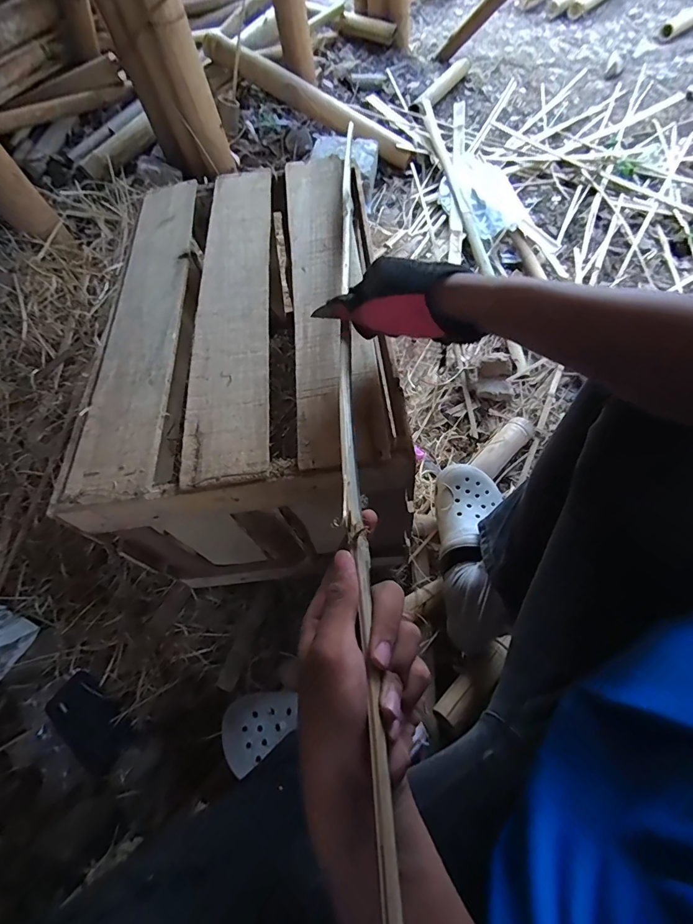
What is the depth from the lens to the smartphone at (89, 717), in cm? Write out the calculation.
Edges: (59, 687), (116, 760)
Physical size across the view: about 15.3 cm
Size in pixels = sqrt((116 - 59)^2 + (760 - 687)^2) = 93 px
Focal length: about 420 px
Distance from the camera = focal length * physical size / size in pixels = 420 * 15.3 / 93 = 69.1 cm
